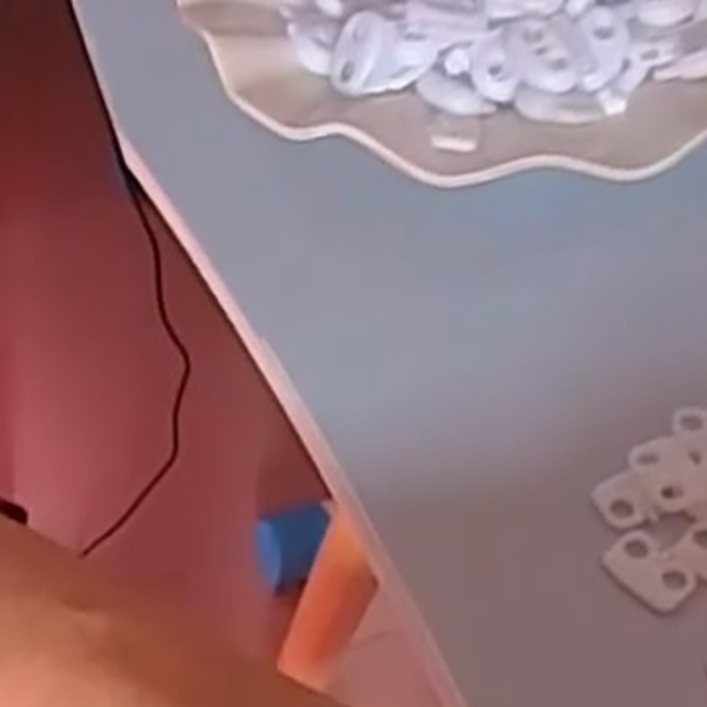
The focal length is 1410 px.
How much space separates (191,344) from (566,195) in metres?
0.650

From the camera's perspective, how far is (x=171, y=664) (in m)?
0.254

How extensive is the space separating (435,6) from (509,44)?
21mm

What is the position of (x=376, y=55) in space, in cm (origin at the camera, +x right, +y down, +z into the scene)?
(0.6, -7.5, 35.6)

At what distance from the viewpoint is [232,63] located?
356 mm

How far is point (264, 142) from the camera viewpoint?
0.387m

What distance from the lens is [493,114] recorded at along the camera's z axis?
359 millimetres

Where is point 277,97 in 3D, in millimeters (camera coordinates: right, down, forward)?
(-19, -64, 353)

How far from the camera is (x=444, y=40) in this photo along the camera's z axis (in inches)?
14.03

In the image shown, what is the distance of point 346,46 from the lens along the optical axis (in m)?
0.358

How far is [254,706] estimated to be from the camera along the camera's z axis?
24.6 cm

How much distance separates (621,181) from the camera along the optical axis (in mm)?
335

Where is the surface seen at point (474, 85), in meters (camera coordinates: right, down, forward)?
(0.030, -0.068, 0.357)

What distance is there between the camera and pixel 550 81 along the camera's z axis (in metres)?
0.349
